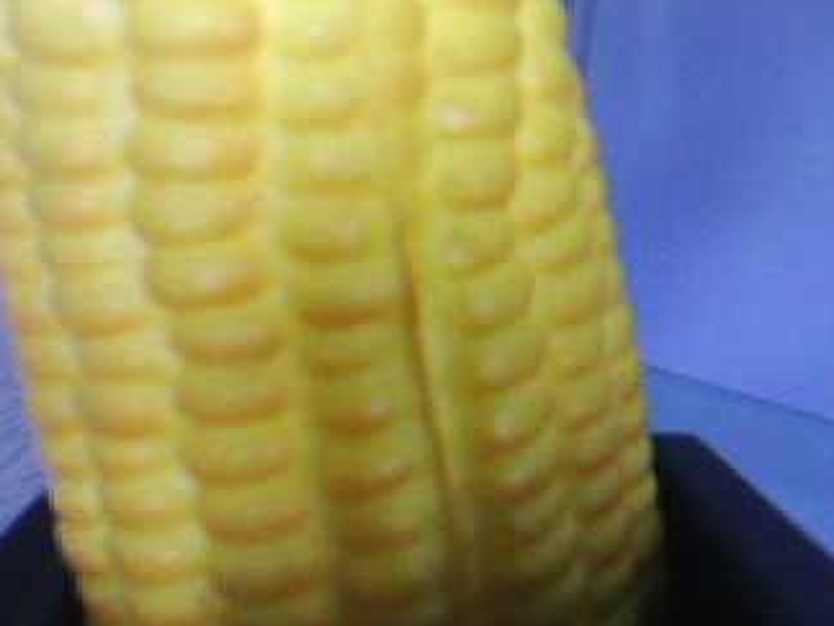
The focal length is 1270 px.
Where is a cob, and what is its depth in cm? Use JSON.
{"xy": [294, 197], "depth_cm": 8.3}
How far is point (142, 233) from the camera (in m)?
0.083
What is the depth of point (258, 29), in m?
0.081
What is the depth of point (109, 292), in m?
0.085
